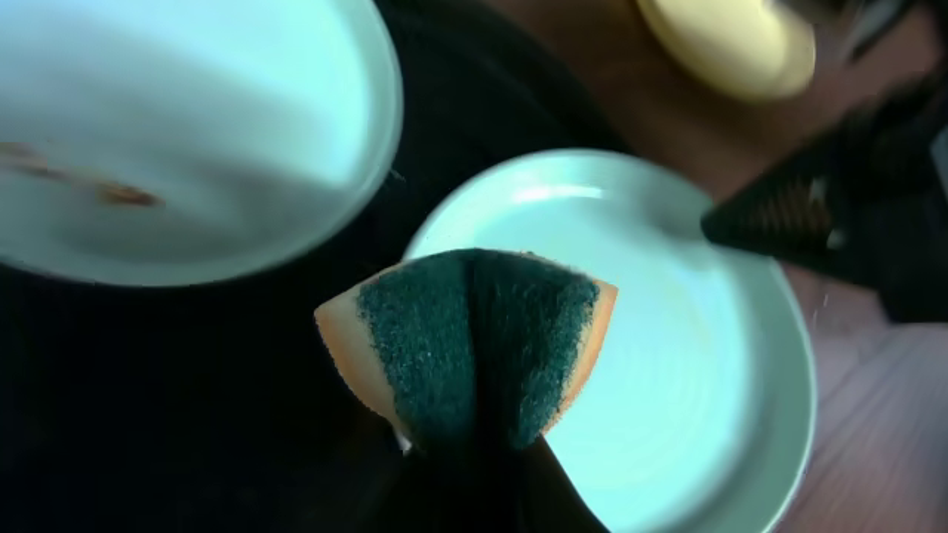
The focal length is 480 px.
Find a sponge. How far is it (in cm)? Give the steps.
Location: (462, 335)
Opposite edges: (330, 354), (600, 346)
Size in the image = √((600 - 330)² + (354 - 346)²) = 270 px
Physical size ≈ 4.6 cm
Depth = focal length · physical size / size in the image = 480 · 4.6 / 270 = 8.2 cm
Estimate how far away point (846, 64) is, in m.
0.466
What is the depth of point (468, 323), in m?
0.079
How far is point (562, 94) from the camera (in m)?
0.275
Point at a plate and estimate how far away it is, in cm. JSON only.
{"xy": [679, 438], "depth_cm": 22.6}
